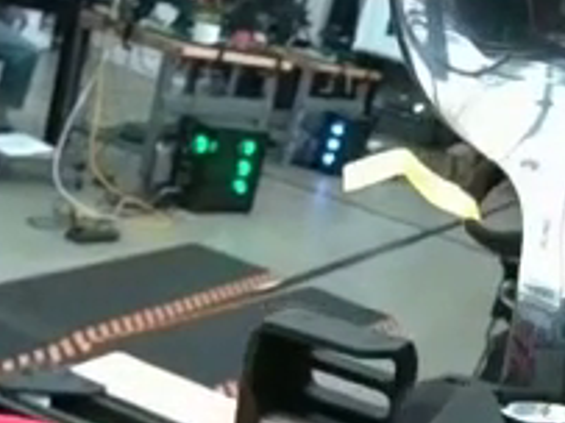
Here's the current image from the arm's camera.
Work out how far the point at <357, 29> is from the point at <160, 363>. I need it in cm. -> 354 centimeters
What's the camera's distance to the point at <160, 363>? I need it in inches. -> 111 inches
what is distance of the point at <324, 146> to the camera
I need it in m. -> 6.01 meters
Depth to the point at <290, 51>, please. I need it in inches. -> 214 inches
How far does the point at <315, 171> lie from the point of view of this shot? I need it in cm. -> 606 centimeters
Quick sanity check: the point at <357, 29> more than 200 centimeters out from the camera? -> yes
